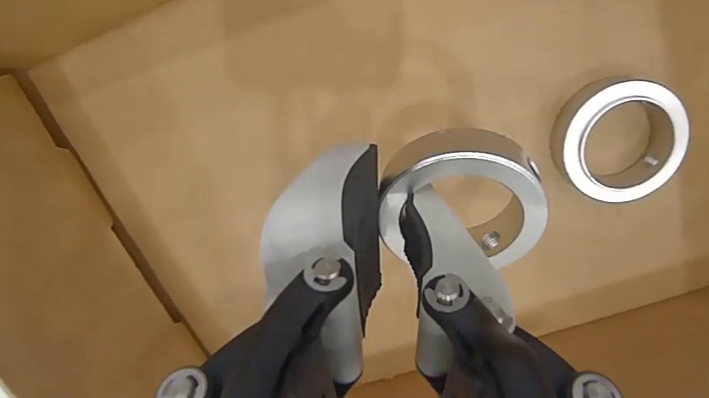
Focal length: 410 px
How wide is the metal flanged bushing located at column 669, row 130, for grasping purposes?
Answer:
approximately 53 mm
